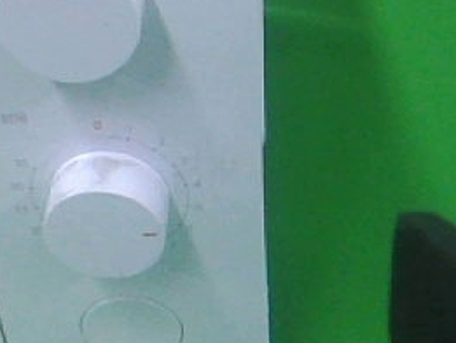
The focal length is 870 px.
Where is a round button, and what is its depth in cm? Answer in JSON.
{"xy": [130, 329], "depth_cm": 30.2}
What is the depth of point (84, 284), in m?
0.29
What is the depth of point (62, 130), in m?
0.25
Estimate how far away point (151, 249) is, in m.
0.26
